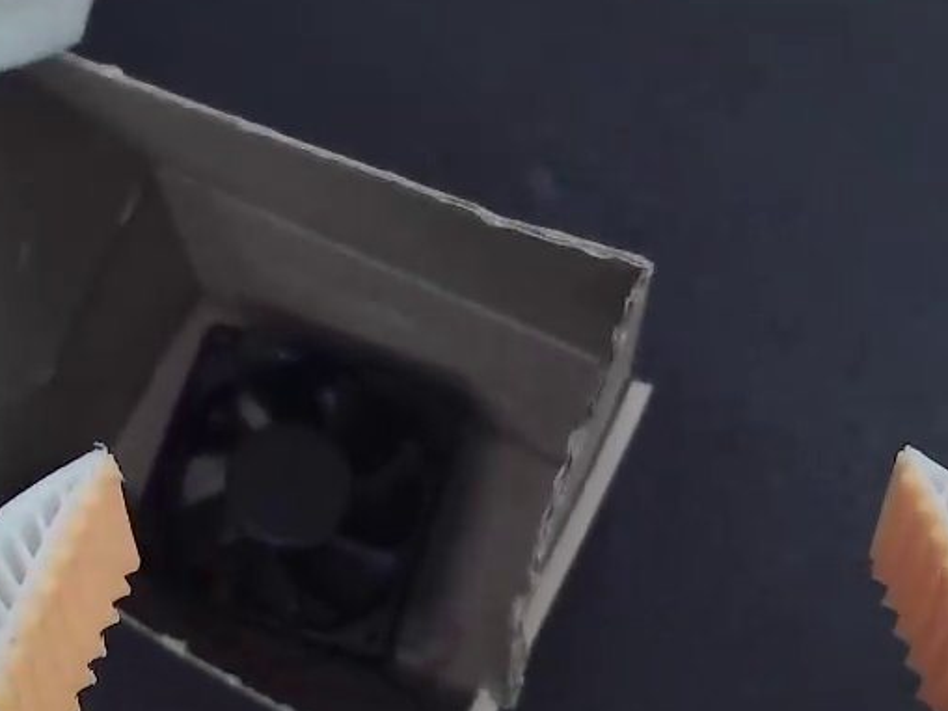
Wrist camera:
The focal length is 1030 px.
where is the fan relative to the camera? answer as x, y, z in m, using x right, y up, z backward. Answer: (-0.065, -0.051, -0.330)
